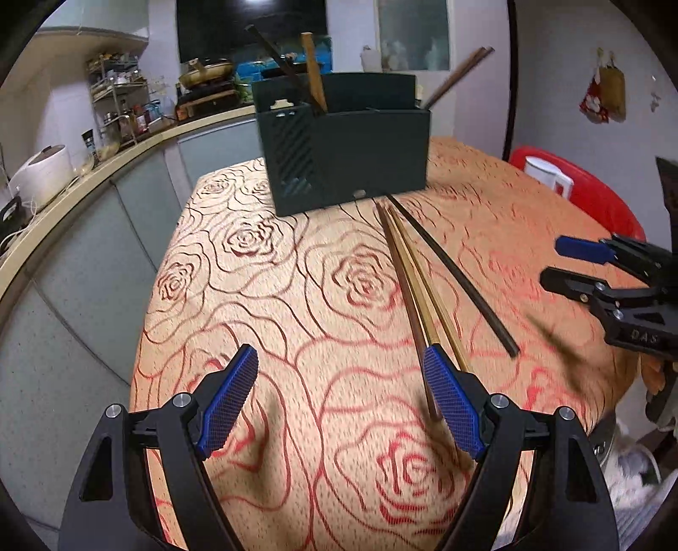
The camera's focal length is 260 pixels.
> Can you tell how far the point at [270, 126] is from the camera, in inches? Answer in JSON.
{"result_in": 8.9}
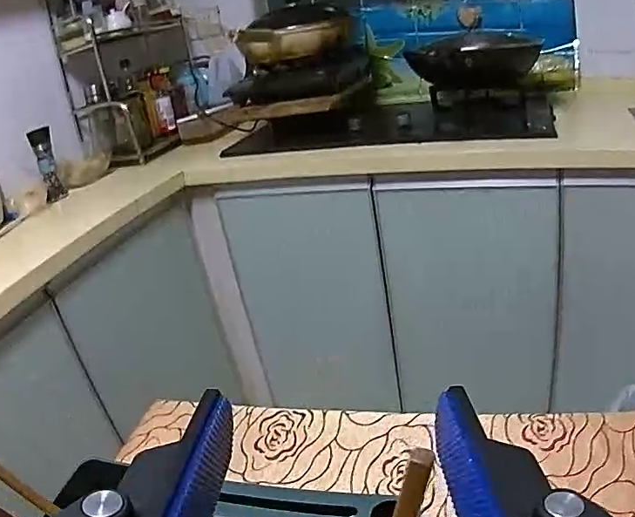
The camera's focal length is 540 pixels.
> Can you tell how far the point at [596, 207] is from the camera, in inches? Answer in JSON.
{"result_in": 35.2}
